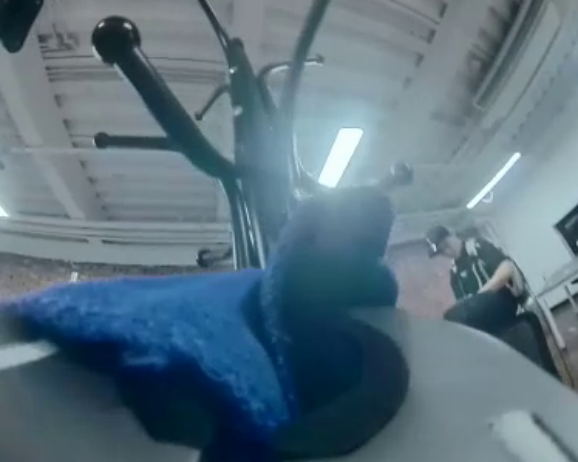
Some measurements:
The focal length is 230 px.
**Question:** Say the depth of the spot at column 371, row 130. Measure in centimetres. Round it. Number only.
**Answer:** 232

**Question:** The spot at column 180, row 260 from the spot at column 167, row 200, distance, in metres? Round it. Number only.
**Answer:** 0.75

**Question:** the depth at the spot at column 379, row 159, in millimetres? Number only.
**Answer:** 2560

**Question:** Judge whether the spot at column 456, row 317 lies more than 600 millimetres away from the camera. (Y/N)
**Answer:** Y.

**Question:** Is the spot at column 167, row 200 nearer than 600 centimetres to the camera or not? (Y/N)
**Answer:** Y.

